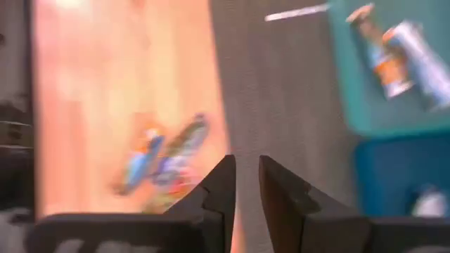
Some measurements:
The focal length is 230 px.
move needed by the fingertips to reach the blue bin at (x=402, y=164), gripper frame
I need it in centimetres.
right: 24.0, down: 10.6 and forward: 18.2
